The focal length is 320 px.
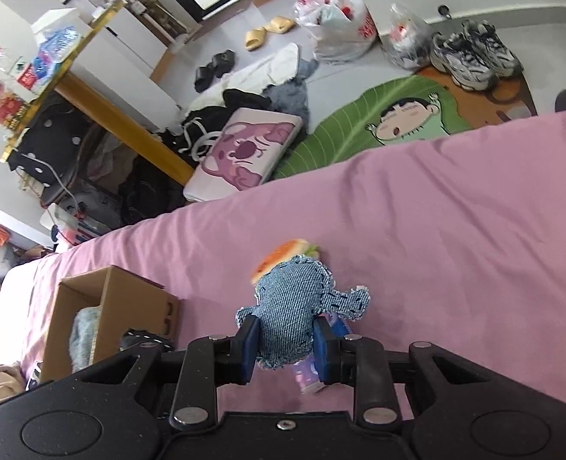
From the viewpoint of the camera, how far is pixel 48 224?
1110mm

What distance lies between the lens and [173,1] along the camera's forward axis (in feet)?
7.175

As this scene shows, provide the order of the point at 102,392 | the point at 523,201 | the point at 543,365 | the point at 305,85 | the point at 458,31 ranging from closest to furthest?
1. the point at 102,392
2. the point at 543,365
3. the point at 523,201
4. the point at 458,31
5. the point at 305,85

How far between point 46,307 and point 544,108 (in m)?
1.336

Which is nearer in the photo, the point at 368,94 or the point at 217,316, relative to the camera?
the point at 217,316

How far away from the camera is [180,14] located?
2310 millimetres

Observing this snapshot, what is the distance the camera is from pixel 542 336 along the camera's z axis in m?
0.139

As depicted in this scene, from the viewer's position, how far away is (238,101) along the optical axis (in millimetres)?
1160

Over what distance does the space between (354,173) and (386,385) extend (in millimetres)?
230

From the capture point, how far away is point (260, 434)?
51mm

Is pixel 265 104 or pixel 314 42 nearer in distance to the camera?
pixel 314 42

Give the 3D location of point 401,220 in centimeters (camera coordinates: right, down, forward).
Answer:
(9.0, -0.8, 23.2)

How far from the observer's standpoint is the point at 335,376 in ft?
0.289

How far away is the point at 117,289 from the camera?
26.8 centimetres

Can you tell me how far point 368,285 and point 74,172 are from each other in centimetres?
120.9

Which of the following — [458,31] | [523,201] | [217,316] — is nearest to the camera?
[523,201]

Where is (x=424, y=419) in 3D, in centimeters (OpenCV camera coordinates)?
(2.8, 3.7, 5.0)

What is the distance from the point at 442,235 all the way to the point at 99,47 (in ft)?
5.440

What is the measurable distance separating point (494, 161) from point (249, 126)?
91.0 cm

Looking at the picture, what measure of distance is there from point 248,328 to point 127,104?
1.545m

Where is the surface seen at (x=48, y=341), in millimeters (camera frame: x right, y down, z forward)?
(-292, 133, 300)

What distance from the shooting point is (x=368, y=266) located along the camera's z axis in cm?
23.1
